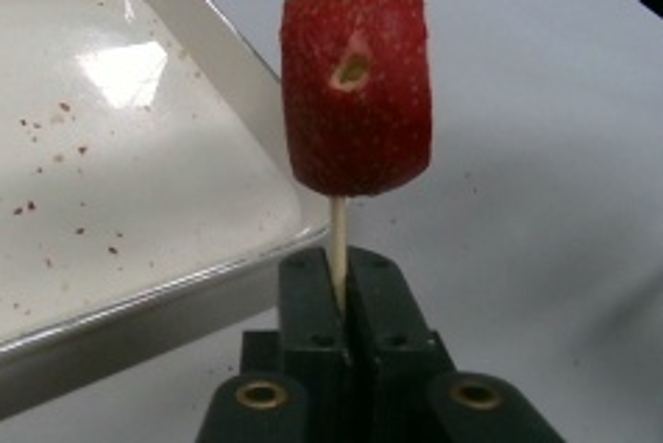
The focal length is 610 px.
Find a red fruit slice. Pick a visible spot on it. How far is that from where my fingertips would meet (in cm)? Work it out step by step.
Where the fingertips would meet: pixel (322, 305), depth ≈ 11.4 cm
Red fruit slice: pixel (355, 18), depth ≈ 7.5 cm
Ahead = object depth − fingertip depth = 7.5 − 11.4 = -3.9 cm
Right of the fingertips ≈ 0.1 cm
Down from the fingertips ≈ -3.8 cm
Total distance = √(ahead² + right² + down²) = √((-3.9)² + 0.1² + (-3.8)²) = 5.4 cm
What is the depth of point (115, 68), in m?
0.192
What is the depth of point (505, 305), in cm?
18.1
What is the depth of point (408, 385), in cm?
7.3
